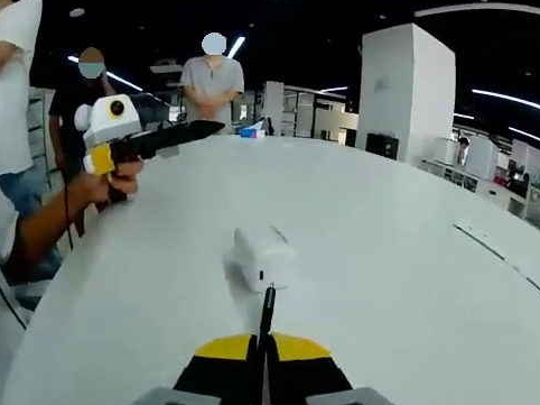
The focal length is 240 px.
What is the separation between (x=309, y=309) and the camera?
0.155 meters

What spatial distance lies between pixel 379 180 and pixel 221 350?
2.130ft

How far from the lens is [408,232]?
29.5cm

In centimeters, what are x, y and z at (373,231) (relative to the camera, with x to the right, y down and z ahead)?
(13.7, 3.6, 29.1)

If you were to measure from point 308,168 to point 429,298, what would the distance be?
20.57 inches

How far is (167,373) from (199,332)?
0.117 ft

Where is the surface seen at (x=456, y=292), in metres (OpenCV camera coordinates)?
(0.188, 0.081, 0.169)

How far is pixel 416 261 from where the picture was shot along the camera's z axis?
222 mm

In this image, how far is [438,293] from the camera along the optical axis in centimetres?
17.0

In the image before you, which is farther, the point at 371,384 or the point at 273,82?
the point at 273,82

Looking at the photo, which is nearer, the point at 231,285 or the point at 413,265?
the point at 231,285

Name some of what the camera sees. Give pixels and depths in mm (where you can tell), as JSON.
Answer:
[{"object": "adapter", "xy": [260, 259], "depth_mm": 160}, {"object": "cable", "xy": [266, 312]}, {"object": "table", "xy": [394, 296], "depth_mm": 168}]

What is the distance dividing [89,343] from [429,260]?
0.330 metres

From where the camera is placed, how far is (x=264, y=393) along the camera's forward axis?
0.095 metres

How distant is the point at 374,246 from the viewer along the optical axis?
0.827ft

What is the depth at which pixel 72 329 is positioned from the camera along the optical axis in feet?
0.335

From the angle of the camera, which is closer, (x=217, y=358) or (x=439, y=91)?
(x=217, y=358)

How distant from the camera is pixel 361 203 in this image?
0.397 m
